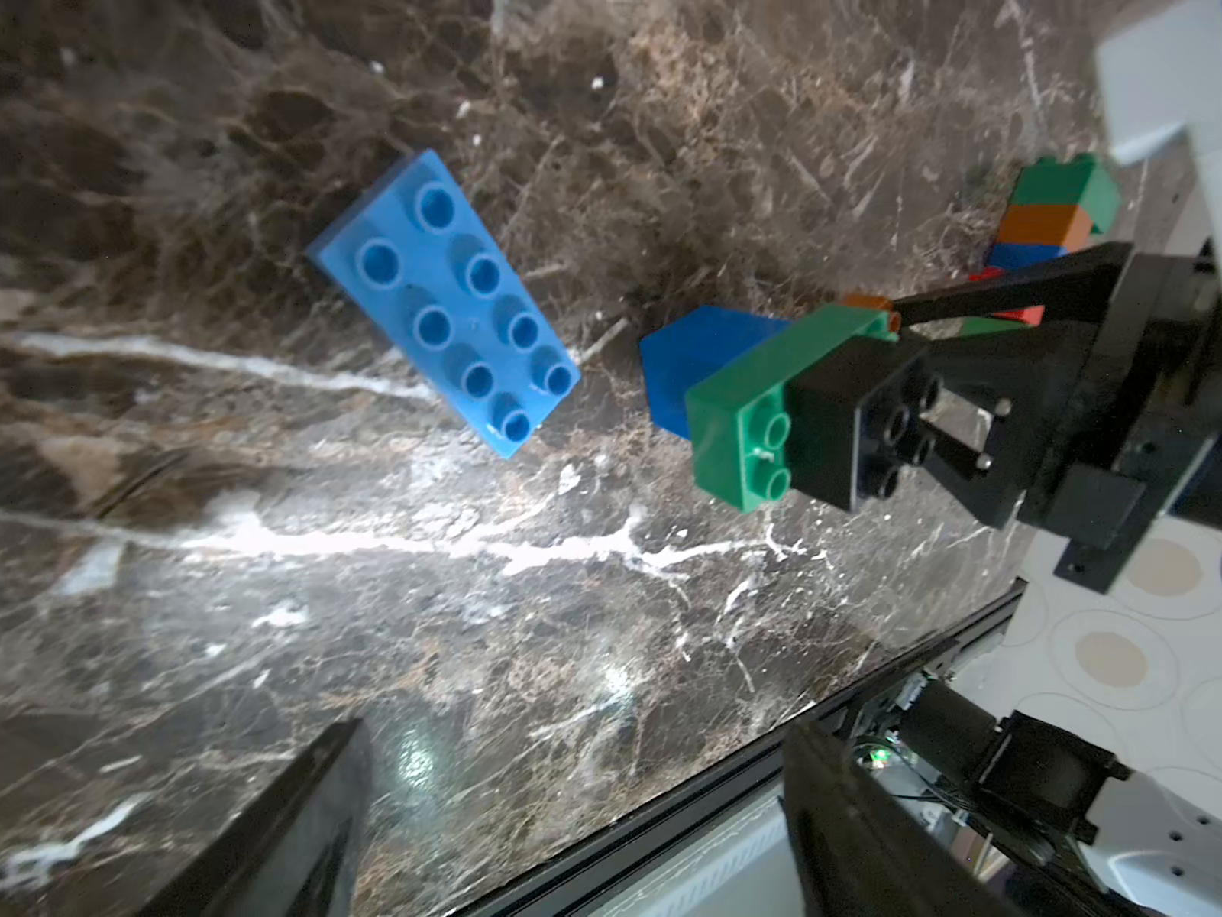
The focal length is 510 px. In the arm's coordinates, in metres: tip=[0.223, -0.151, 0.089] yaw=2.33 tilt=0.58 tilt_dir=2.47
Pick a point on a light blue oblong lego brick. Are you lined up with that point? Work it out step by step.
Light blue oblong lego brick: at (407, 250)
Going straight down, the gripper lands at: (428, 545)
Error right in the image ≈ -0.003 m
Error up in the image ≈ 0.080 m
Image right, in the arm's axes = (cos(yaw), sin(yaw)) = (cos(2.33), sin(2.33)) = (-0.688, 0.725)
Image up, in the arm's axes = (-sin(yaw), cos(yaw)) = (-0.725, -0.688)
Move = error right · image right + error up · image up = -0.003 · (-0.688, 0.725) + 0.080 · (-0.725, -0.688) = (-0.056, -0.057) m
New position = tip + move = (0.223, -0.151) + (-0.056, -0.057) = (0.167, -0.208) m
Length of the move = √((-0.056)² + (-0.057)²) = 0.080 m
Lined up (within 0.02 m)? 0.080 ≥ 0.02, so no
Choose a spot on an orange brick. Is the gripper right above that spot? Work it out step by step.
Orange brick: at (1039, 224)
Going straight down, the gripper lands at: (428, 545)
Error right in the image ≈ 0.344 m
Error up in the image ≈ 0.087 m
Image right, in the arm's axes = (cos(yaw), sin(yaw)) = (cos(2.33), sin(2.33)) = (-0.688, 0.725)
Image up, in the arm's axes = (-sin(yaw), cos(yaw)) = (-0.725, -0.688)
Move = error right · image right + error up · image up = 0.344 · (-0.688, 0.725) + 0.087 · (-0.725, -0.688) = (-0.300, 0.190) m
New position = tip + move = (0.223, -0.151) + (-0.300, 0.190) = (-0.077, 0.039) m
Length of the move = √((-0.300)² + 0.190²) = 0.355 m
Lined up (within 0.02 m)? 0.355 ≥ 0.02, so no
